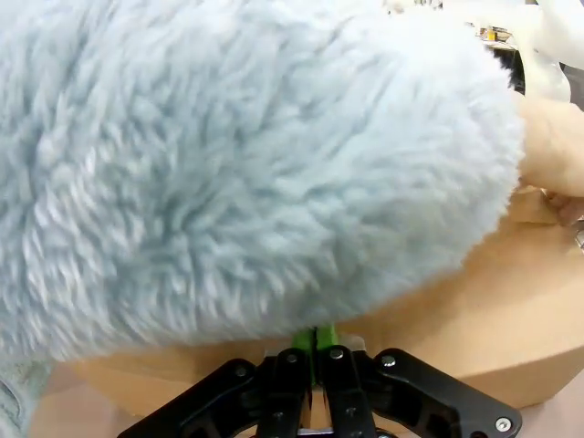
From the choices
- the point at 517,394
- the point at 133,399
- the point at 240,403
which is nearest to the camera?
the point at 240,403

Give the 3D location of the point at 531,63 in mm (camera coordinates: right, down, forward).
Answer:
(497, -331, 495)

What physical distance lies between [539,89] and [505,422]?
27.51 inches

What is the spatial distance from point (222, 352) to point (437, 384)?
0.109m

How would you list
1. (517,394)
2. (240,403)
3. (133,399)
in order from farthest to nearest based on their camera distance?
(133,399), (517,394), (240,403)

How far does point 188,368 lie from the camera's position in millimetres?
156

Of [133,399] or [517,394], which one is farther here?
[133,399]

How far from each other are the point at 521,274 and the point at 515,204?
68 millimetres

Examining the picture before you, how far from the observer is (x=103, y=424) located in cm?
21.7

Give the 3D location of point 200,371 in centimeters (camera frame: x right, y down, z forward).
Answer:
(-4.7, 7.6, 15.4)

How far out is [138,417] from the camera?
0.727 ft

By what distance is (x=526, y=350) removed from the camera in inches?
5.12

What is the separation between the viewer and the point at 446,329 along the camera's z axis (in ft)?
0.503

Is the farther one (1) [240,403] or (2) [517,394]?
(2) [517,394]

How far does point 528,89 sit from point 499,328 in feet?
2.102

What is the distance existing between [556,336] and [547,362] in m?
0.015

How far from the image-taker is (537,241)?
183mm

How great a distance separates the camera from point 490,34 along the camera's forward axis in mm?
1623

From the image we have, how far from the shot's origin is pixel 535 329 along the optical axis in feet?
0.448

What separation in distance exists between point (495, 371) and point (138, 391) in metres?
0.206

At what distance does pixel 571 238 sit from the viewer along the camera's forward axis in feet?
0.576

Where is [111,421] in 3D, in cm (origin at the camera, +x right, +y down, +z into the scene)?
(-15.5, 17.1, 22.0)
